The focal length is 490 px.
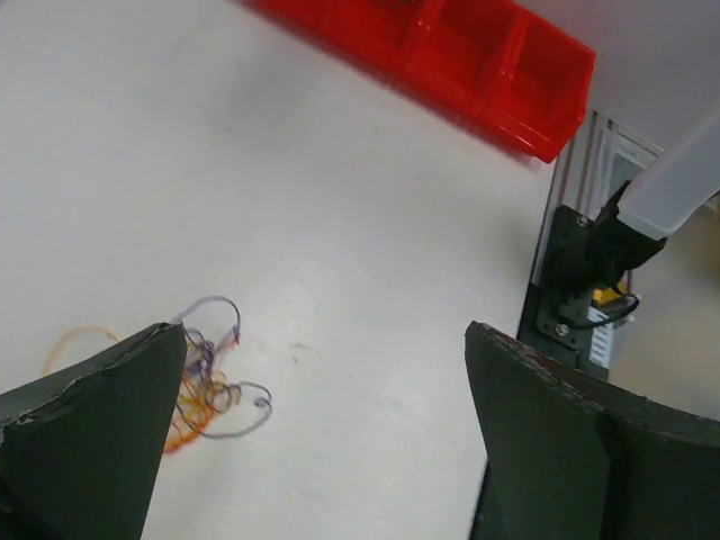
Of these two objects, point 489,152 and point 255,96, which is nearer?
point 255,96

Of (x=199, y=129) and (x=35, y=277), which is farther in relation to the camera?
(x=199, y=129)

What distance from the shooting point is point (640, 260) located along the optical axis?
55.8 centimetres

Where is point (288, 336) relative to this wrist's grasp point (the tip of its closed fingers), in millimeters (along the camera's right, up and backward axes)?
(-63, -49, -353)

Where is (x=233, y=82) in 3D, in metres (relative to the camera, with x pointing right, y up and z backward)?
(-0.154, 0.227, -0.584)

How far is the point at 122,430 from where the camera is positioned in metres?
0.102

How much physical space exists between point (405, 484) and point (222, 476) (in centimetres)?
18.2

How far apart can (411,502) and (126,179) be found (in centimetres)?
44.2

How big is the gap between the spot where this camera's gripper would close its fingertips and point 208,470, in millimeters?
352

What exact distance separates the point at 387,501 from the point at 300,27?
0.585 m

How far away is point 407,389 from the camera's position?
527 millimetres

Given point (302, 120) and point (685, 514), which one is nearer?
point (685, 514)

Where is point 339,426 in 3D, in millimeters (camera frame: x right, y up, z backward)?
(-21, -157, -488)

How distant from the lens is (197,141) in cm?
54.2

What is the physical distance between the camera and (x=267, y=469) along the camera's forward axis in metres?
0.451

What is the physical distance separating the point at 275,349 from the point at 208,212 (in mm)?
164

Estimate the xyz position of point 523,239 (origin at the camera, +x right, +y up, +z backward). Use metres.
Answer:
(0.213, 0.040, -0.654)

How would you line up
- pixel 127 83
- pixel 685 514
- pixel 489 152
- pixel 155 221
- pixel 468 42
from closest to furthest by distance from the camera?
pixel 685 514, pixel 155 221, pixel 127 83, pixel 489 152, pixel 468 42

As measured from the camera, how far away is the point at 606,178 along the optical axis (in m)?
0.752

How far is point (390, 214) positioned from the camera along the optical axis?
0.596 m

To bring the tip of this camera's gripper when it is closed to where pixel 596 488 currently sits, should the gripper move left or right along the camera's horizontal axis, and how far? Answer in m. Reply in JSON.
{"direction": "right", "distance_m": 0.049}

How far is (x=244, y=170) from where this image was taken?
550mm

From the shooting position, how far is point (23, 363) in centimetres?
41.1

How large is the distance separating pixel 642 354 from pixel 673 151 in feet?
0.971

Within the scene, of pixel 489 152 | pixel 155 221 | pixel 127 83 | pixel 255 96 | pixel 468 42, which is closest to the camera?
pixel 155 221

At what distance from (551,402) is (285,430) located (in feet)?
1.350

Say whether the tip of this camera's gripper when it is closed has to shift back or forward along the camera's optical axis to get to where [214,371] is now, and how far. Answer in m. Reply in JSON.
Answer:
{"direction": "forward", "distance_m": 0.315}
